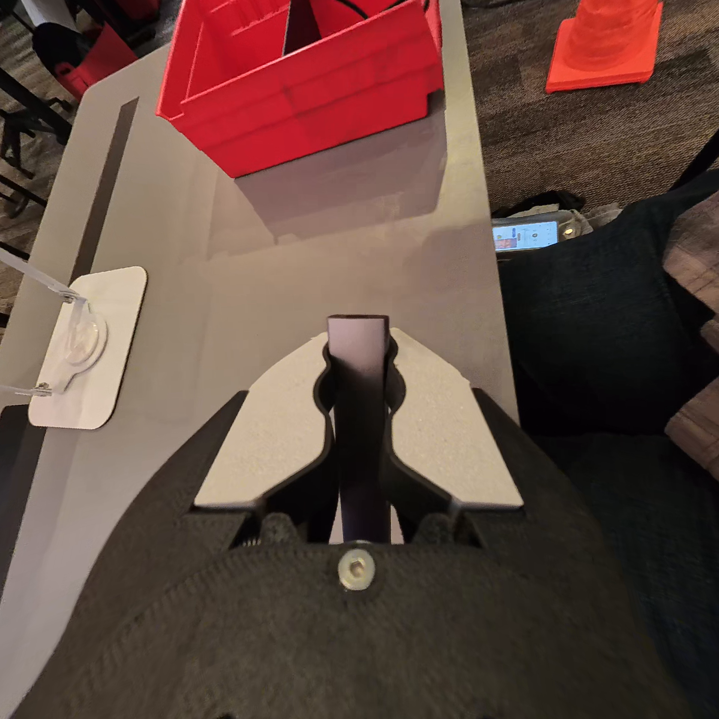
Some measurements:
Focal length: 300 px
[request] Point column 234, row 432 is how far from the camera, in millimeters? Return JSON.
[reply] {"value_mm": 78}
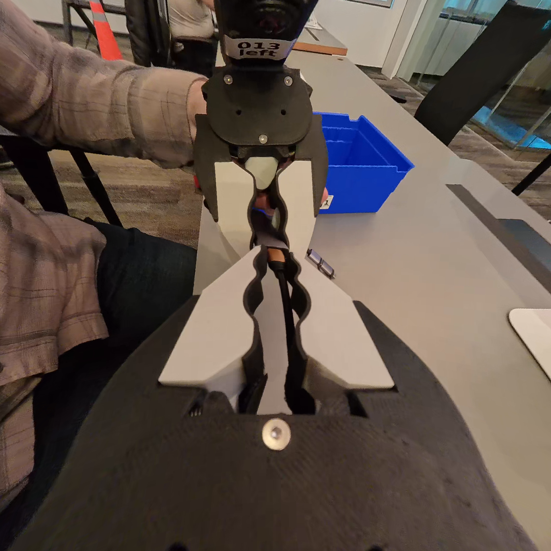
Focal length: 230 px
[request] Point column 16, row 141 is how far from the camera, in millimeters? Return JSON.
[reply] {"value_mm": 352}
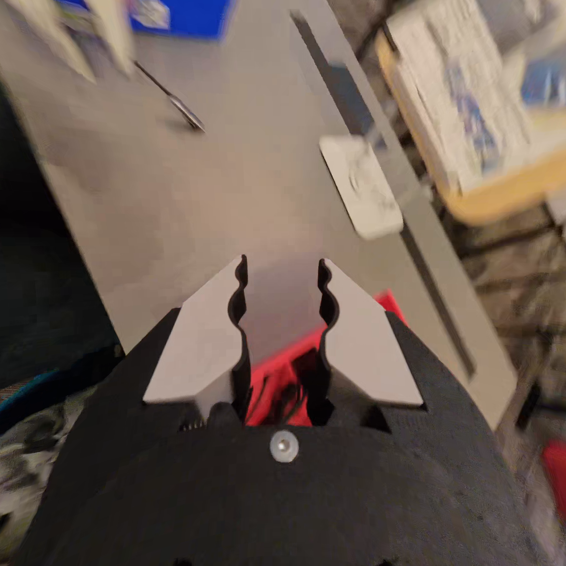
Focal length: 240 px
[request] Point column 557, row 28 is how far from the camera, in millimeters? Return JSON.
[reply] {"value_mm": 322}
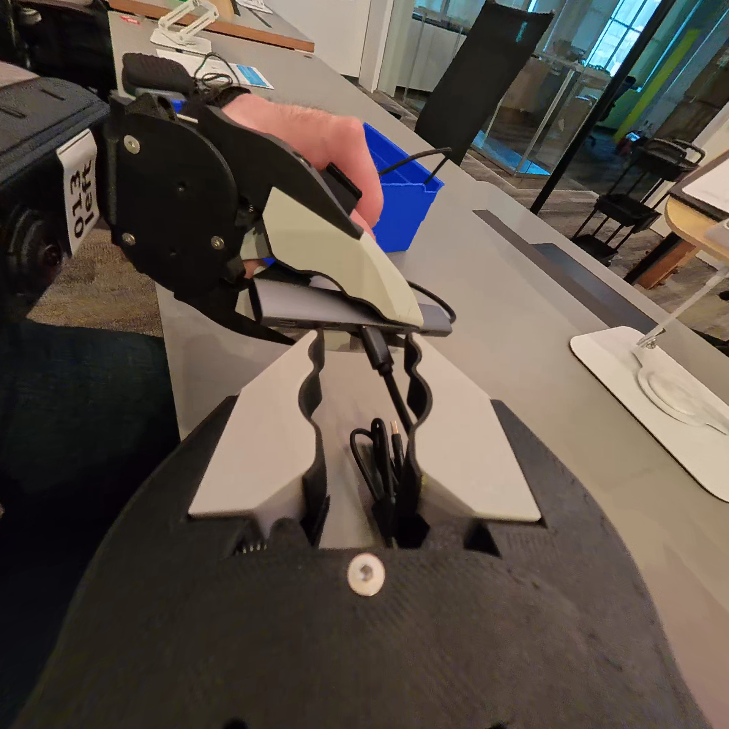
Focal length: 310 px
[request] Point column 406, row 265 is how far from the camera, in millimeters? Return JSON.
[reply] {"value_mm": 450}
